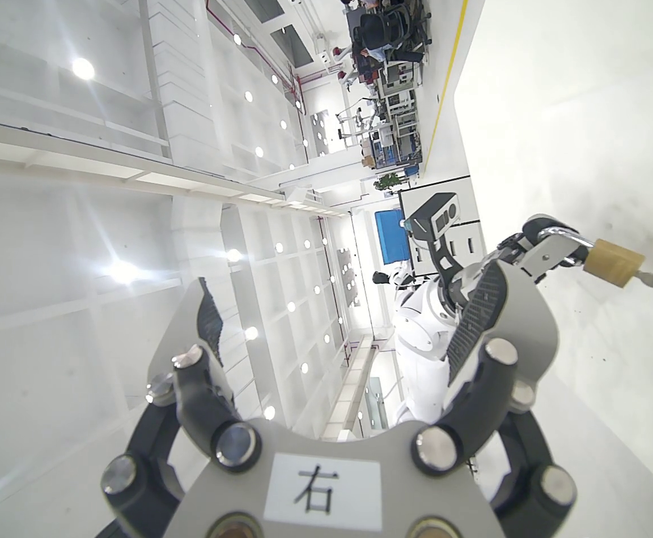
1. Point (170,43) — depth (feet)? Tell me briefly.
The z-distance from the camera to point (170,43) is 11.2 feet.
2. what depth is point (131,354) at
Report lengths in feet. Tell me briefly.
Point (131,354) sits 9.1 feet from the camera.
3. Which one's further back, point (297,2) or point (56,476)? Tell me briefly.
Of point (297,2) and point (56,476), the more distant from the viewpoint is point (297,2).
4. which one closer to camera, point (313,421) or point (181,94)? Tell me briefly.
Between point (313,421) and point (181,94), the one more in the foreground is point (181,94).
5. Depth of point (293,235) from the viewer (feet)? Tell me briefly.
From the viewpoint of this photo, point (293,235) is 18.3 feet away.
